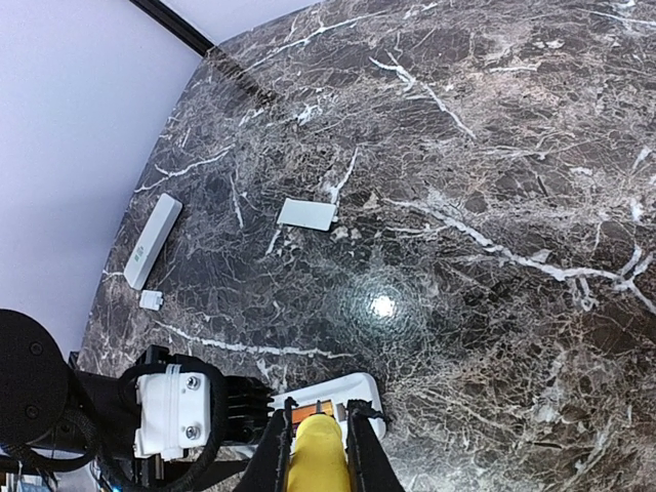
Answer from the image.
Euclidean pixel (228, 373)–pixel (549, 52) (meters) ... 0.406
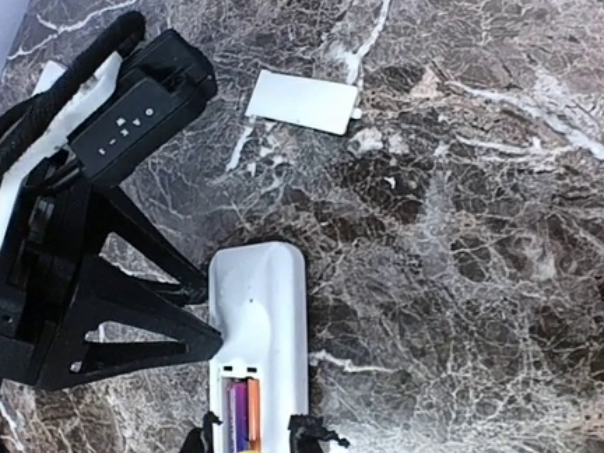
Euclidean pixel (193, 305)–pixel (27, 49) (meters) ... 0.388
